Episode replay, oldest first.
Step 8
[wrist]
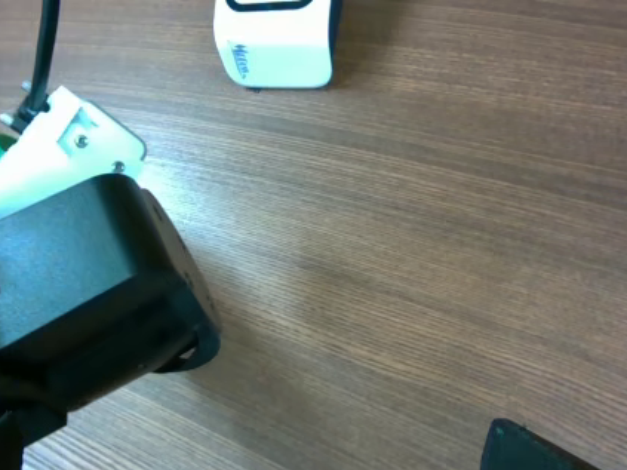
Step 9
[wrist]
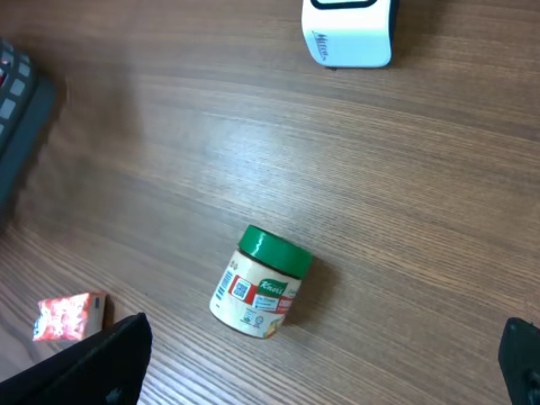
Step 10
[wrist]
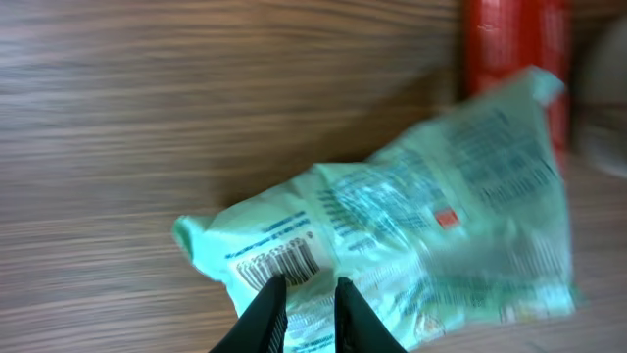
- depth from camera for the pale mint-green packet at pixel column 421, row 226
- About 10.7 centimeters
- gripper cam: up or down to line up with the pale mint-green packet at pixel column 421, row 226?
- Up
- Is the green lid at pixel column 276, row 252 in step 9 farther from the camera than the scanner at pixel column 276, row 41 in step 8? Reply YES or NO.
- NO
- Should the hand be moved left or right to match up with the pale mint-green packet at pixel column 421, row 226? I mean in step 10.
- Right
